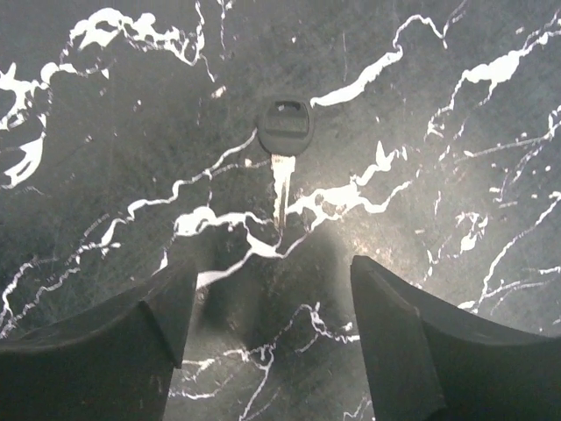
the spot at (199, 345) camera depth (millimetres): 181
depth reading for the spot at (14, 145) (millimetres): 185
the spot at (534, 251) distance to camera (millimetres): 181
